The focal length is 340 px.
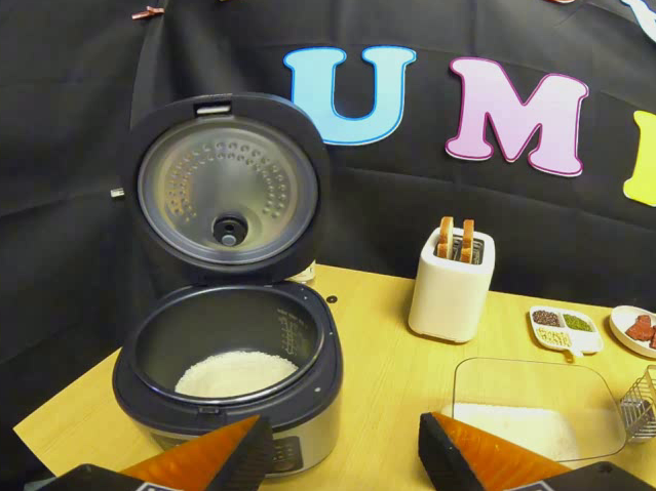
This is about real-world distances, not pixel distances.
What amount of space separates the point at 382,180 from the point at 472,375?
1.776 feet

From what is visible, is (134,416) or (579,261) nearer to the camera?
(134,416)

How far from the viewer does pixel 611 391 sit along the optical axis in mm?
347

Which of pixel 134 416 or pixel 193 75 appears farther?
pixel 193 75

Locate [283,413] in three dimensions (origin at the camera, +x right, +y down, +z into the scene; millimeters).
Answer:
(-37, 149, 226)

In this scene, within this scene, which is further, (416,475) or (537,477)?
(416,475)

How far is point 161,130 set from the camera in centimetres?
28.6

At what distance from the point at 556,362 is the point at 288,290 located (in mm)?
484

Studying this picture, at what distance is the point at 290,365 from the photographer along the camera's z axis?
40.8cm

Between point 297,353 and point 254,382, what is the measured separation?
0.241ft

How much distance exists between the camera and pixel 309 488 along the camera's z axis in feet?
0.85

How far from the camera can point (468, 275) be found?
0.47m

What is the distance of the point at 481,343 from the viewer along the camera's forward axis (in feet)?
1.70

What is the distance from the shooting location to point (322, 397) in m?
0.24

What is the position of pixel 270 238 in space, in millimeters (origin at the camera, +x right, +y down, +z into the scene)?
(-71, -11, 403)

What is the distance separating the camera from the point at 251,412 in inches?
8.84

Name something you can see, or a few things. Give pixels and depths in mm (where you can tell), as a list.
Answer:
- white toaster [451, 296]: 491 mm
- rice cooker [228, 399]: 229 mm
- wire chopstick holder [652, 402]

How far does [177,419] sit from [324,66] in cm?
87.2
